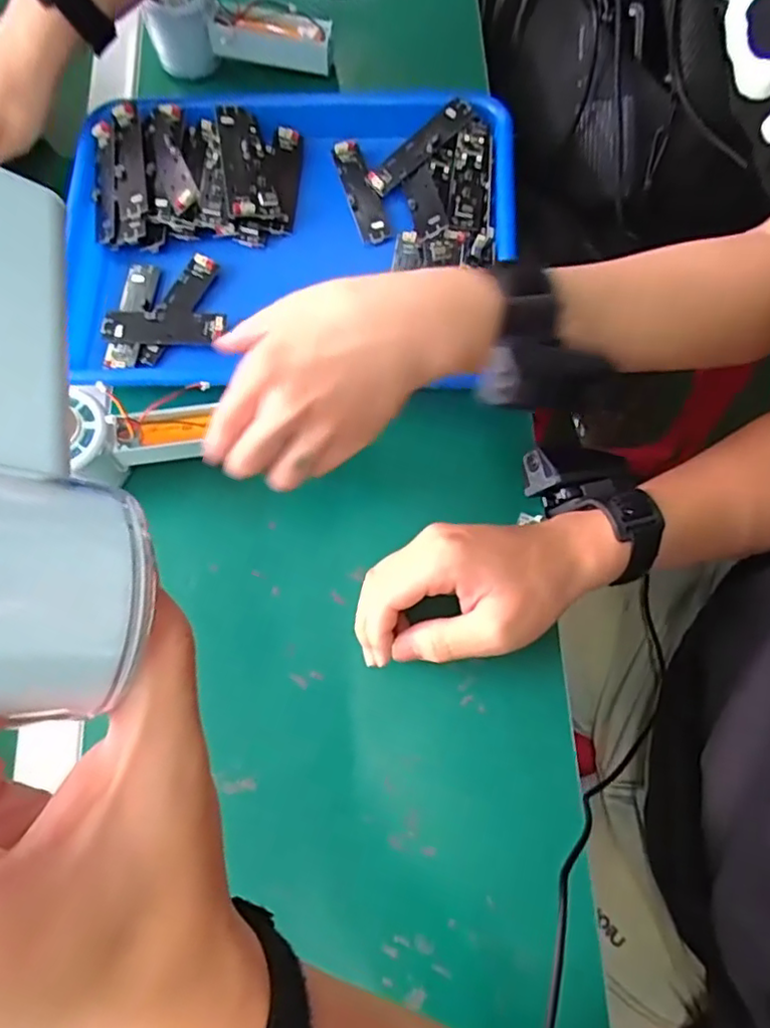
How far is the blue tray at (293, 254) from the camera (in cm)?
44.6
